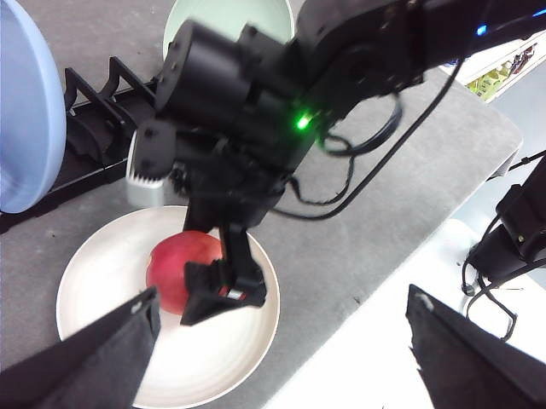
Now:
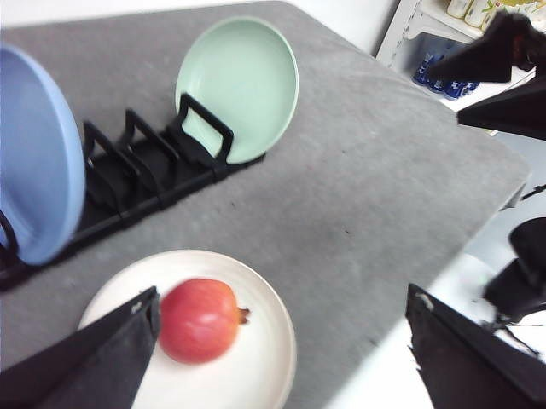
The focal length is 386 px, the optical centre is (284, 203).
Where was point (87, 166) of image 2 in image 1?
[69, 117]
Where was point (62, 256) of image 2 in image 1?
[43, 207]
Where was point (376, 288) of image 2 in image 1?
[363, 249]
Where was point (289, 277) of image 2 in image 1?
[277, 236]
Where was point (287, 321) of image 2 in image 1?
[274, 278]
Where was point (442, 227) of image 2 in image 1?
[431, 192]
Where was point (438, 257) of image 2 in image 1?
[426, 221]
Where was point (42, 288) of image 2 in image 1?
[23, 238]
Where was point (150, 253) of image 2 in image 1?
[135, 207]
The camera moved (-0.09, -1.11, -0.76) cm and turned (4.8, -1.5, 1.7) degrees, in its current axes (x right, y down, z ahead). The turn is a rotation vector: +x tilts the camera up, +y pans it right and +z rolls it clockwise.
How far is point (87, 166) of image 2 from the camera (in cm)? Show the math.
Same point in image 1: (69, 117)
Lens distortion: small
With the camera's turn undone = (69, 117) rotated by (-4.8, 1.5, -1.7) degrees = (83, 157)
Disparity in y = 157 - 166 = -9 px, too small to triangulate
Depth by eye ≈ 49.1 cm
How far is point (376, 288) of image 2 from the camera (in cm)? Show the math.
Same point in image 1: (363, 249)
Lens distortion: small
With the camera's turn undone = (363, 249) rotated by (-4.8, 1.5, -1.7) degrees = (377, 280)
Disparity in y = 280 - 288 = -8 px, too small to triangulate
Depth by eye ≈ 50.5 cm
